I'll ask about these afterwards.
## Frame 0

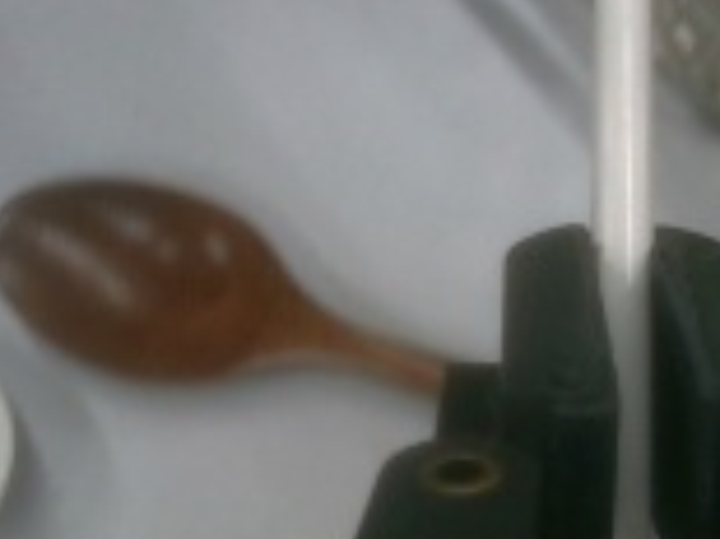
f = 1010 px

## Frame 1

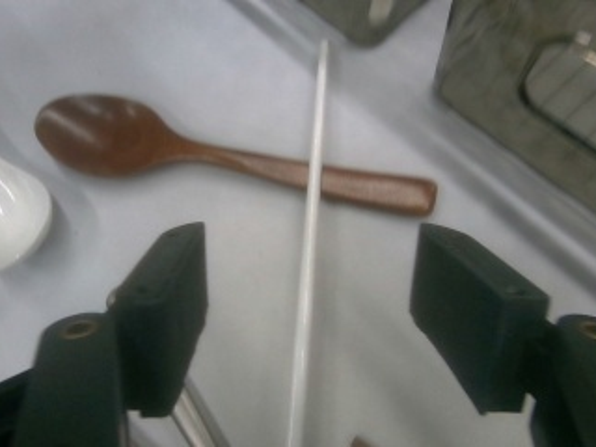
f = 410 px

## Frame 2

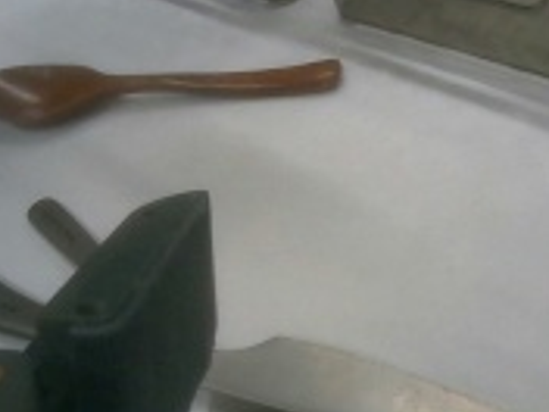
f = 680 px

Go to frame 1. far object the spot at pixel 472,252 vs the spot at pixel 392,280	the spot at pixel 392,280
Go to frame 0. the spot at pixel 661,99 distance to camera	213 mm
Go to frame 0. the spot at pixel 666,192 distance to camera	207 mm
